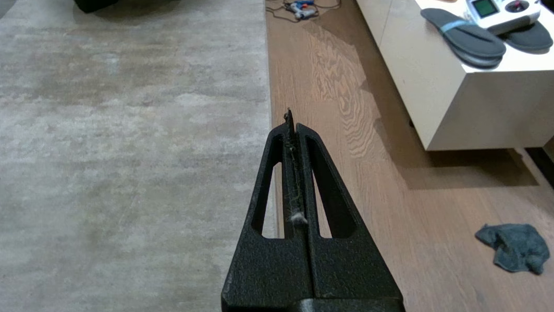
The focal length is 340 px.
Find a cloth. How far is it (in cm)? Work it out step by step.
Position in the image: (513, 247)
Opposite edges: (510, 272), (514, 224)
Size in the image = √((514 − 510)² + (272 − 224)²) = 48 px
Physical size ≈ 13.1 cm
Depth = focal length × physical size ÷ size in the image = 340 × 13.1 ÷ 48 = 92.8 cm
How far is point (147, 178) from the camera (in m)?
1.104
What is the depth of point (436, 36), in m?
0.937
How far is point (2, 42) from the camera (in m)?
1.642
